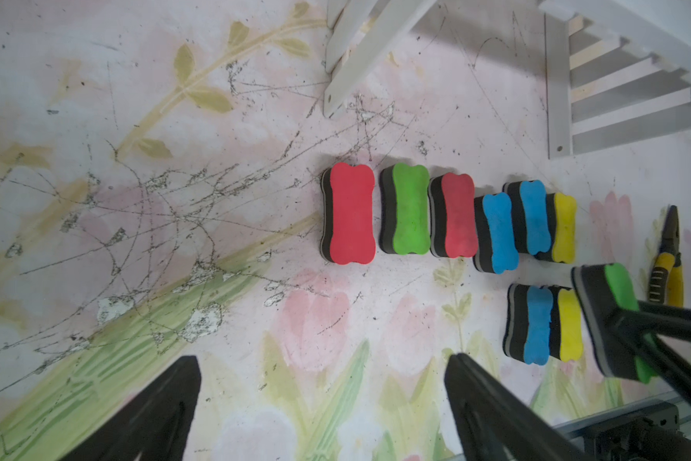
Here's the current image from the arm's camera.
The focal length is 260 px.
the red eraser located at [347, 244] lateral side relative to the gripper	right
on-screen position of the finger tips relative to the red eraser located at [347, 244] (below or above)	below
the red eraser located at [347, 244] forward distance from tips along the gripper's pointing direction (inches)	4.1
